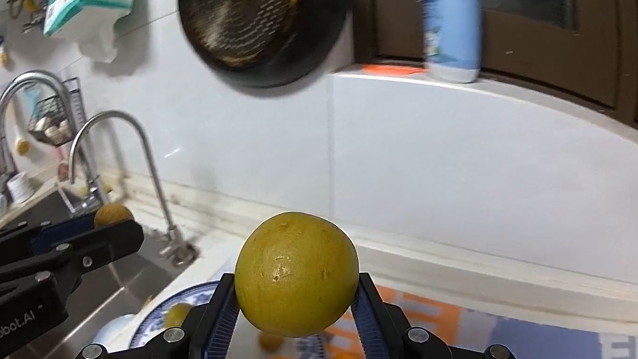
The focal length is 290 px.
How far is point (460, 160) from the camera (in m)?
0.262
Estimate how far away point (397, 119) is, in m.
0.275
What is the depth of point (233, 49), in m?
0.274
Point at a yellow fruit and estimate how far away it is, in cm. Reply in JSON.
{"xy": [297, 267], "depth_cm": 9.6}
